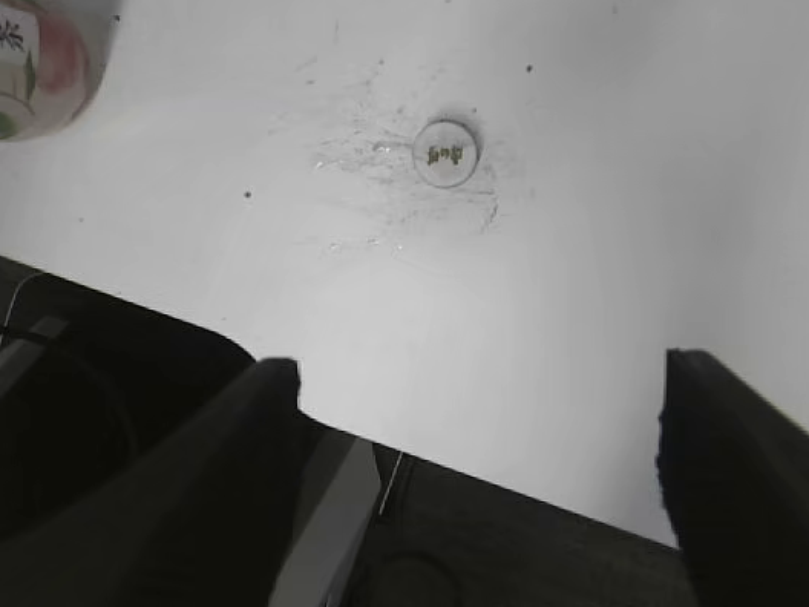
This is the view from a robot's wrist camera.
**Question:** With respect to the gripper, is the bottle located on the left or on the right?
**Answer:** Left.

